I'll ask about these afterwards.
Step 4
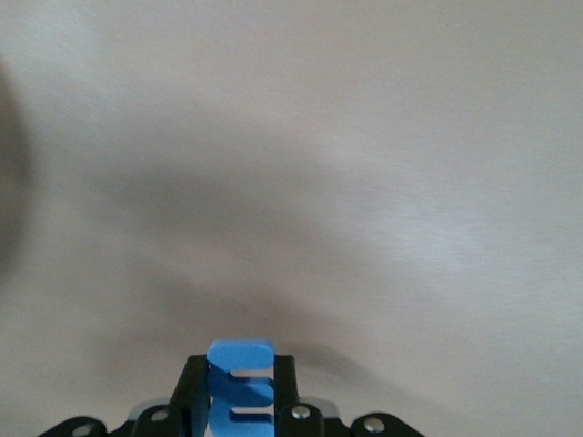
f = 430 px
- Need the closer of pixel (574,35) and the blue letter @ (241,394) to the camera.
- The blue letter @ (241,394)
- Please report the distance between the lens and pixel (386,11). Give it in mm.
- 185 mm
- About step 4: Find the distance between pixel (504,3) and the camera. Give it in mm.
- 183 mm
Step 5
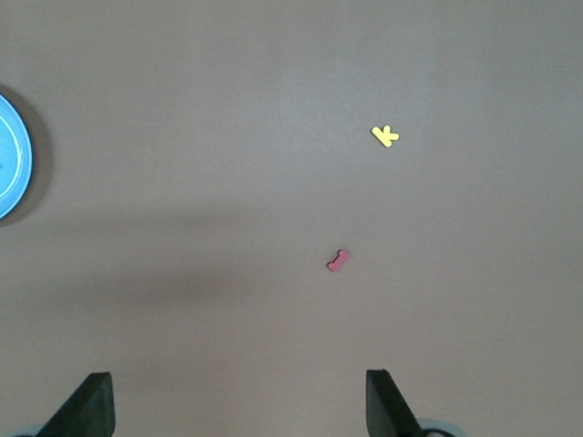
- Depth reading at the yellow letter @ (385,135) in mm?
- 585 mm
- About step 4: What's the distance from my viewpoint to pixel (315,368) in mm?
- 190 mm
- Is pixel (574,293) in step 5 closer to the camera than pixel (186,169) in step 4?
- No
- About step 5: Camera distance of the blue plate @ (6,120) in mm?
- 537 mm
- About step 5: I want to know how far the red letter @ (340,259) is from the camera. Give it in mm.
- 605 mm
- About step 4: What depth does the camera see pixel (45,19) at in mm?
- 190 mm
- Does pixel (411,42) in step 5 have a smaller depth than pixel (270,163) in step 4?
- No
